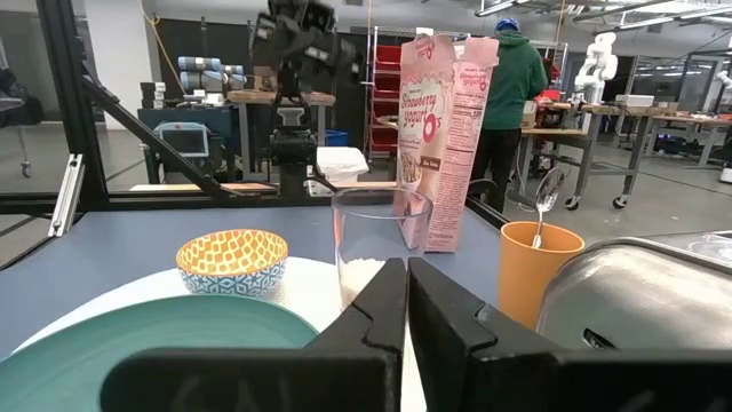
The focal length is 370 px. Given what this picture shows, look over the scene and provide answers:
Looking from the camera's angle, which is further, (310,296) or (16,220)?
(16,220)

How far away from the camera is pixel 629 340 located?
128mm

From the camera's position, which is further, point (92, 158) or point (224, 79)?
point (224, 79)

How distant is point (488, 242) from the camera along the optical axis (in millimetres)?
585

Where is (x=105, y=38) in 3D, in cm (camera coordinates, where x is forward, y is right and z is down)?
(383.7, -275.7, -176.8)

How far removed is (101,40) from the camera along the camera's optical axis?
3.840 metres

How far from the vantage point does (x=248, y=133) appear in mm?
2517

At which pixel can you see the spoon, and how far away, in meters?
(548,193), 0.396 meters

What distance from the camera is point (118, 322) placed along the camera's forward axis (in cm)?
31.8

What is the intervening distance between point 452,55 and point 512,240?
0.251 metres

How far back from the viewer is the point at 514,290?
36.7 cm

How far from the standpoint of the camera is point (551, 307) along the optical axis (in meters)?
0.172

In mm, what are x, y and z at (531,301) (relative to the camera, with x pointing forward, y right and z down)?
(356, 157, 91)

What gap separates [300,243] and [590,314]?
45.2 centimetres

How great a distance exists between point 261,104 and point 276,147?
194.6 cm

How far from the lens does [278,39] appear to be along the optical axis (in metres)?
0.543

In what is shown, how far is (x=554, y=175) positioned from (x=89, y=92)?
682mm
